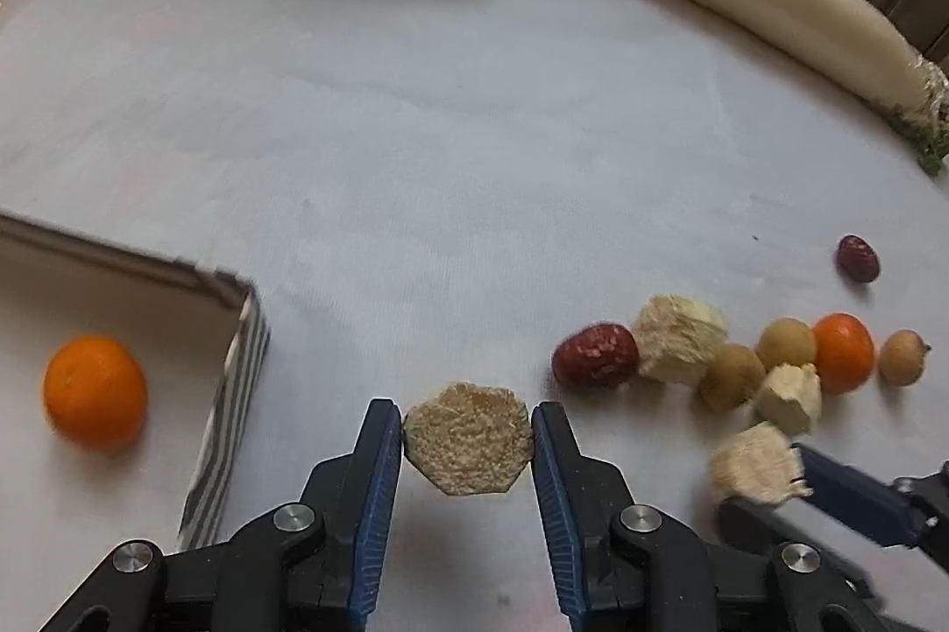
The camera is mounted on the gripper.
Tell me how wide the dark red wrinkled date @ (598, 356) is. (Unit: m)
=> 0.019 m
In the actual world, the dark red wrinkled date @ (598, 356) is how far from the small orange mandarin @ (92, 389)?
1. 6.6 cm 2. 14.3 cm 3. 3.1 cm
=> 2. 14.3 cm
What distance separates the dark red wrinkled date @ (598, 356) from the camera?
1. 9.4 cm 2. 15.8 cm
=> 2. 15.8 cm
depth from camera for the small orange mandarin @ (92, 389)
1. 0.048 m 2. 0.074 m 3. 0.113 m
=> 3. 0.113 m
